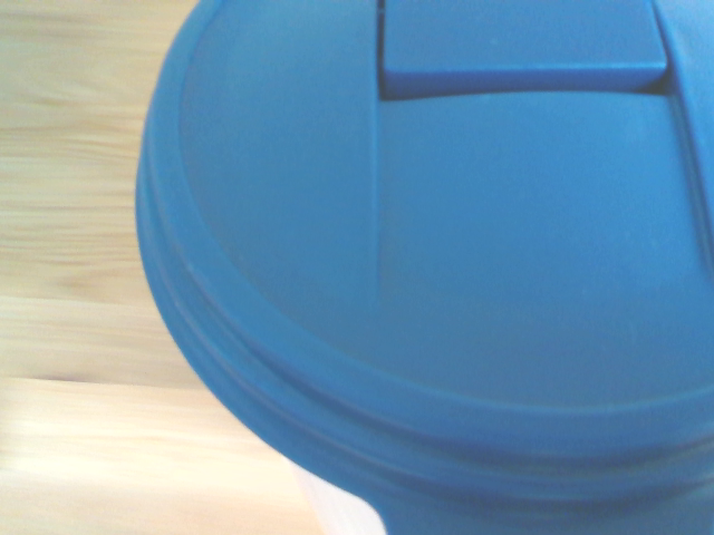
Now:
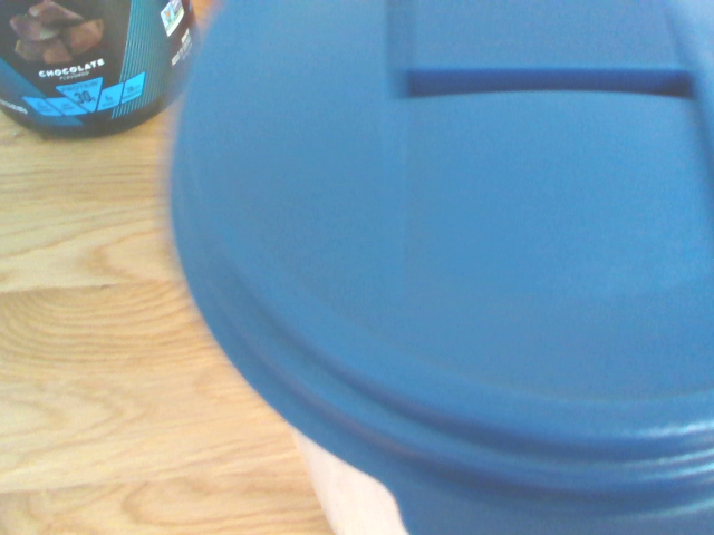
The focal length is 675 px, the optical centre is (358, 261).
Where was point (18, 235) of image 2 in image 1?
out of view
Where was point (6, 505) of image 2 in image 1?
out of view
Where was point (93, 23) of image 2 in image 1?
out of view
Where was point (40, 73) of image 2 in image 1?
out of view
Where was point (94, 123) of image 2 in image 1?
out of view
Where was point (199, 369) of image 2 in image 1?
out of view
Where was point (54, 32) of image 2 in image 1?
out of view
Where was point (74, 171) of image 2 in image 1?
out of view
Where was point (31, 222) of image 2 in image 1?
out of view
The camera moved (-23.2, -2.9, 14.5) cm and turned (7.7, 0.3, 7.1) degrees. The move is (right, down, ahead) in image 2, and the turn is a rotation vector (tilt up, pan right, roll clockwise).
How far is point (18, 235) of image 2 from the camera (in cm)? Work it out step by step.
Same point in image 1: out of view, so can't triangulate
Estimated depth ≈ 35.1 cm
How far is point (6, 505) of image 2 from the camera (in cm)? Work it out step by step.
Same point in image 1: out of view, so can't triangulate
Estimated depth ≈ 27.9 cm
